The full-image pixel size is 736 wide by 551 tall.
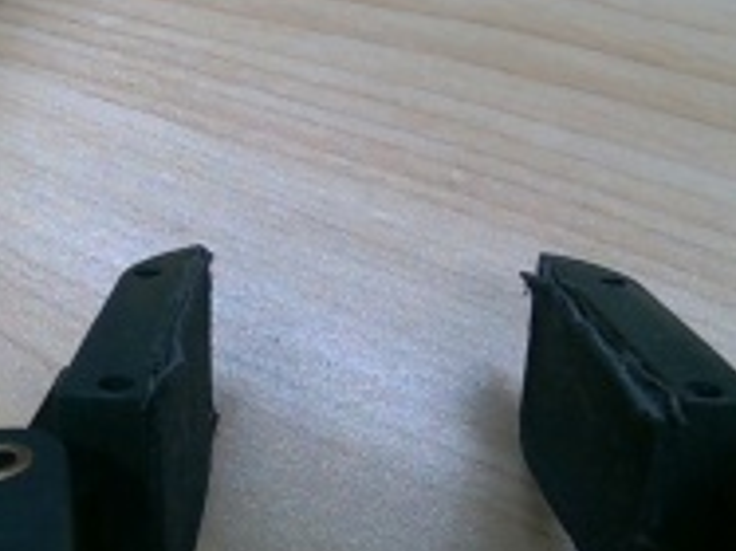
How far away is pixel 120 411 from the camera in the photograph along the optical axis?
66 millimetres

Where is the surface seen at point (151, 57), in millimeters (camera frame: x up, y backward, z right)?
(36, -138, -35)

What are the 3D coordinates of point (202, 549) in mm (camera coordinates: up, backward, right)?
(-32, -98, -20)

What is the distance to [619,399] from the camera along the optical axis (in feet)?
0.249

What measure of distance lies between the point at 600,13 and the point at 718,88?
2.3 centimetres

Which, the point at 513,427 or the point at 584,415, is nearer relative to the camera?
the point at 584,415

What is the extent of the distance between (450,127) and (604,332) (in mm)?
60

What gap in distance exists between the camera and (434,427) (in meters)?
0.109

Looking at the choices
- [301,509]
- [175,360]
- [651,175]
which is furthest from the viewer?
[651,175]

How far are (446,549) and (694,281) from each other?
5.3 cm

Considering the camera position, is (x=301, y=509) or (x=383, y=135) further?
(x=383, y=135)

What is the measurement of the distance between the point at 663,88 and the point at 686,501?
3.45 inches

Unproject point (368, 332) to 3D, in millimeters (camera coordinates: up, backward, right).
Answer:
(-8, -115, 0)

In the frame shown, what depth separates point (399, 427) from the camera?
0.108 metres

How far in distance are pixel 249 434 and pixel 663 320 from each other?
51mm

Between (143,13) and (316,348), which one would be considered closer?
(316,348)

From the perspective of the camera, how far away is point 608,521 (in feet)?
0.257

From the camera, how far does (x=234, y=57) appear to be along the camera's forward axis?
0.139 metres

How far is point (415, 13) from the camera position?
0.481 ft

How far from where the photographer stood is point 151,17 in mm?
142

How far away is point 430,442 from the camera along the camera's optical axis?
0.353ft

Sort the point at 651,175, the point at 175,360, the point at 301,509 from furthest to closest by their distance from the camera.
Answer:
1. the point at 651,175
2. the point at 301,509
3. the point at 175,360
